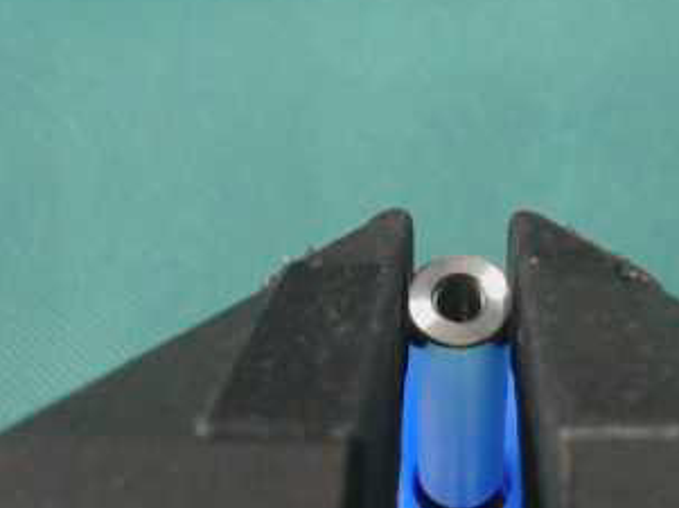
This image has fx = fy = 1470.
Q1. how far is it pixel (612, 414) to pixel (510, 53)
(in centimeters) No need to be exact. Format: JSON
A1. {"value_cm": 20}

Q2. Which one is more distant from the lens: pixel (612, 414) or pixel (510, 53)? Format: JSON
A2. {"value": "pixel (510, 53)"}

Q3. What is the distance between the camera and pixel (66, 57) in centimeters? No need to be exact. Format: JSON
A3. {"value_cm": 30}

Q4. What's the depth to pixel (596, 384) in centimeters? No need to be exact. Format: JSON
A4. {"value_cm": 10}

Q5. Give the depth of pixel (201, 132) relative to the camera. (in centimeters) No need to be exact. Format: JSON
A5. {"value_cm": 29}

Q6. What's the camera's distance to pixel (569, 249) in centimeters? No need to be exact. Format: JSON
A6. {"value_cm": 14}

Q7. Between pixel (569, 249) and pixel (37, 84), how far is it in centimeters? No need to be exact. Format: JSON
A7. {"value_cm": 19}

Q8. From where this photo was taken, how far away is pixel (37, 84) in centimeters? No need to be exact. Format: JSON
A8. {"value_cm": 30}

